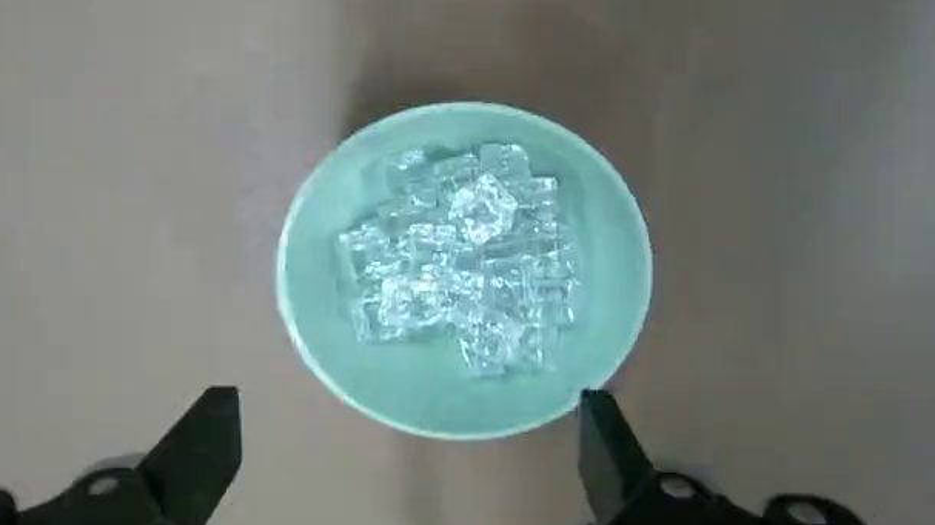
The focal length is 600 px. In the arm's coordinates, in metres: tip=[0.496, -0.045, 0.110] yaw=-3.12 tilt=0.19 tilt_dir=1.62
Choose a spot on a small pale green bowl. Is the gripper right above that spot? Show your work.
Small pale green bowl: at (413, 388)
Spot straight below the gripper: (427, 256)
Gap right in the image ≈ -0.005 m
Gap up in the image ≈ -0.054 m
Image right, in the arm's axes = (cos(yaw), sin(yaw)) = (cos(-3.12), sin(-3.12)) = (-1.000, -0.022)
Image up, in the arm's axes = (-sin(yaw), cos(yaw)) = (0.022, -1.000)
Move = gap right * image right + gap up * image up = -0.005 * (-1.000, -0.022) + (-0.054) * (0.022, -1.000) = (0.004, 0.054) m
Target = tip + move = (0.496, -0.045) + (0.004, 0.054) = (0.500, 0.009) m
Length of the move = sqrt(0.004^2 + 0.054^2) = 0.054 m
Lined up (within 0.02 m)? 0.054 >= 0.02, so no
